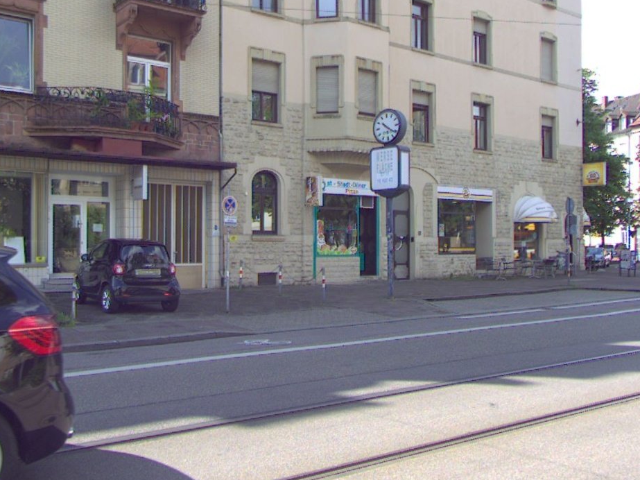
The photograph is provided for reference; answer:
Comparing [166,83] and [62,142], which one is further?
[166,83]

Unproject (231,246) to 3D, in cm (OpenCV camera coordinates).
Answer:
(-277, 21, 2115)

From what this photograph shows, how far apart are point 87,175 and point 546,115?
23.1 meters

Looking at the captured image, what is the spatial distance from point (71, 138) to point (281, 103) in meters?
7.70

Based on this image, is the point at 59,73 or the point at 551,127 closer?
the point at 59,73

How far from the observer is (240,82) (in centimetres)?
2146

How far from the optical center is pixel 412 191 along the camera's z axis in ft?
88.6

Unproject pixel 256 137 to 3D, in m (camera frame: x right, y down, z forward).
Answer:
(-2.08, -3.17, 21.83)

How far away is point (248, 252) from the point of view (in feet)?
70.7

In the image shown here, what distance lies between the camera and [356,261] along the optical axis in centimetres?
2560

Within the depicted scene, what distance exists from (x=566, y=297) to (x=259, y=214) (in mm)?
10990

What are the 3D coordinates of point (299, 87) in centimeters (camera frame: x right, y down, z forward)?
(-74, -493, 2302)

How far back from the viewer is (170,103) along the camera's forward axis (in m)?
19.7

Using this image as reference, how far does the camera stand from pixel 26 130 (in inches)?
656

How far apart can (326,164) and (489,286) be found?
6539 mm

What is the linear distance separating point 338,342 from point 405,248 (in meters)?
16.6

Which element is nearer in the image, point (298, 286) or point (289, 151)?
point (298, 286)

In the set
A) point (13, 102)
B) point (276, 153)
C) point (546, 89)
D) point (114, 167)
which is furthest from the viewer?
point (546, 89)

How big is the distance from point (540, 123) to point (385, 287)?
57.2 ft

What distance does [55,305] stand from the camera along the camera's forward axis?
3.94 m

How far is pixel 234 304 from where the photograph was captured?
15.6m

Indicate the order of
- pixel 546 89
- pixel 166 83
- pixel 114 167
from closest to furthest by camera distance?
pixel 114 167 → pixel 166 83 → pixel 546 89

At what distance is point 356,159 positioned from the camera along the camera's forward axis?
2416 cm
